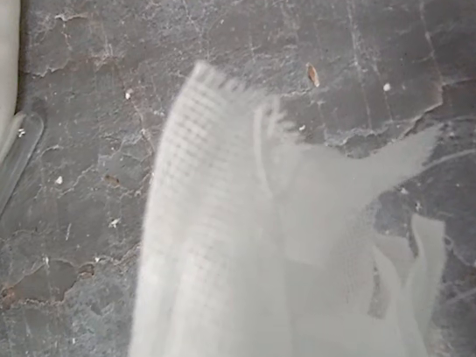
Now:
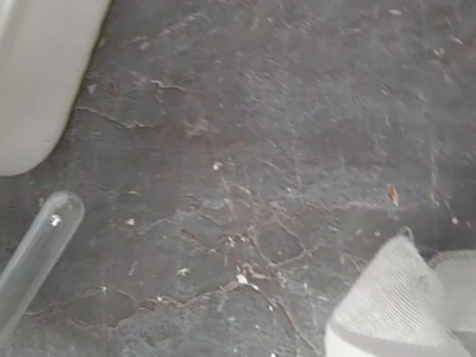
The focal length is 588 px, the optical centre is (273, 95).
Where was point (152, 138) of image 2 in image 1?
[65, 81]
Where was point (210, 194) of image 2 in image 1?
[126, 128]
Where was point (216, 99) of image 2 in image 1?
[116, 16]
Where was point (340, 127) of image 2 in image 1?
[245, 8]
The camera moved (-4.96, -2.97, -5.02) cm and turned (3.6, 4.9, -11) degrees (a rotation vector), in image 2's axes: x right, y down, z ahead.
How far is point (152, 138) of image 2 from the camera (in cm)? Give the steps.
Same point in image 1: (65, 81)
Lens distortion: small
With the camera's turn undone = (65, 81) rotated by (-3.6, -4.9, 11) degrees = (10, 72)
Disparity in x = 10 - 152 = -142 px
Pixels from centre = 10 - 273 = -263 px
Depth = (focal length * move right - pixels from centre * move ahead) / disparity = (588 * (-4.96) - (-263) * (-5.02)) / (-142) = (-2916.48 - 1320.26) / (-142) = -4236.74 / (-142) = 29.8 cm
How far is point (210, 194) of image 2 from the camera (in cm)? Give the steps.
Same point in image 1: (126, 128)
Lens distortion: small, but non-square pixels can throw off triangulation
Estimated depth: about 27.3 cm
